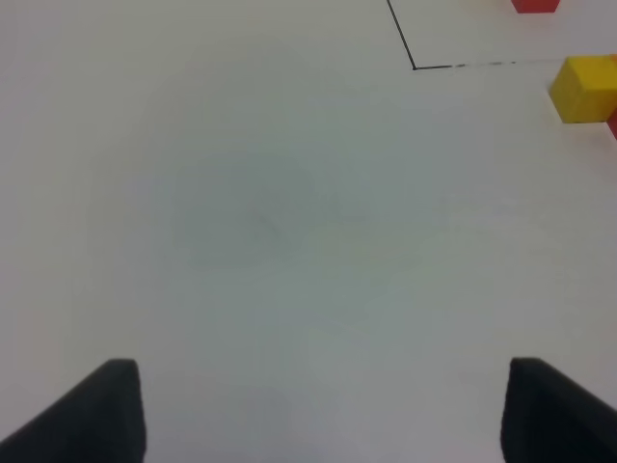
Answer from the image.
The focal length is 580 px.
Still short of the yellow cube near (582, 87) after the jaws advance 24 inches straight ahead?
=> No
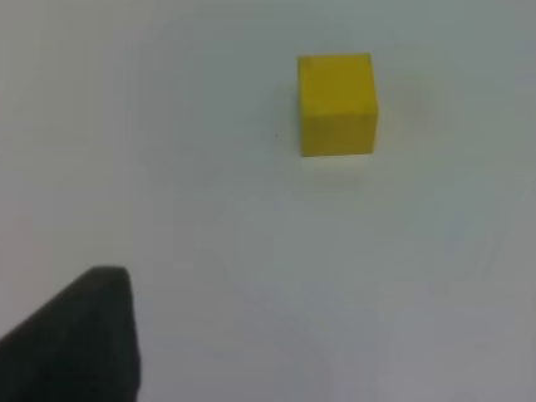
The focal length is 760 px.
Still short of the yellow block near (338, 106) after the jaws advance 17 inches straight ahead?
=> No
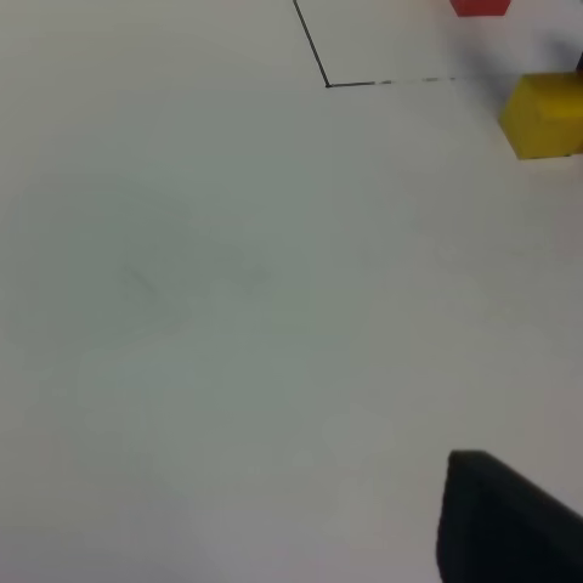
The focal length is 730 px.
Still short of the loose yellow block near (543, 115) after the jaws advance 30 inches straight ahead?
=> No
